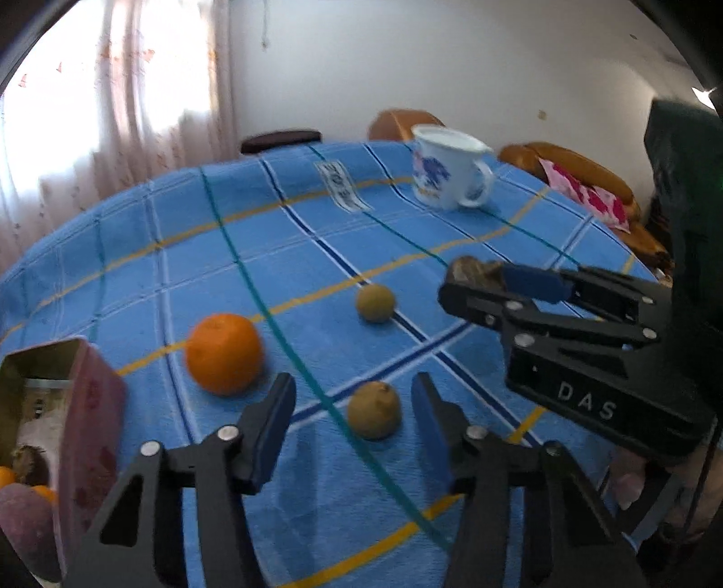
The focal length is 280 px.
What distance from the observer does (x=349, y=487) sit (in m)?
0.110

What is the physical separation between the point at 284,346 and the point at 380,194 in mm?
257

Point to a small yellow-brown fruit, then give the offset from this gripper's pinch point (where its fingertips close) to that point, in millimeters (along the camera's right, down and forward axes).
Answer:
[374,409], offset (10, 11, -10)

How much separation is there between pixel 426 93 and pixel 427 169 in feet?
7.309

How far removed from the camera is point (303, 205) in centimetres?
30.5

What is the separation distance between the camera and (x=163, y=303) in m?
0.189

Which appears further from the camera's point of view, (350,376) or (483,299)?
(350,376)

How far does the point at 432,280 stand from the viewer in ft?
0.707

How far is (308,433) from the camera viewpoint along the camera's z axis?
0.425 feet

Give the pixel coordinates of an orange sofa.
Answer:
[583, 177]

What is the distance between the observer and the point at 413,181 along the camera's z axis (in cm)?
34.5

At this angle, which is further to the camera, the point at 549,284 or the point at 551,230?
the point at 551,230

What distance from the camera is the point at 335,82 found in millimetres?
1692

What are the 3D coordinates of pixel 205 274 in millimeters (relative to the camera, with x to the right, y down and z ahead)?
(-129, -30, 216)

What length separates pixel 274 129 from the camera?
76.41 inches

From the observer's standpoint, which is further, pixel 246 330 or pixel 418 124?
pixel 418 124

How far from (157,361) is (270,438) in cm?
12.7

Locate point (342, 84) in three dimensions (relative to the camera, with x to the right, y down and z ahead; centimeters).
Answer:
(-9.1, -183.4, 170.3)

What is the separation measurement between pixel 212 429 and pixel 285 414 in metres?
0.061
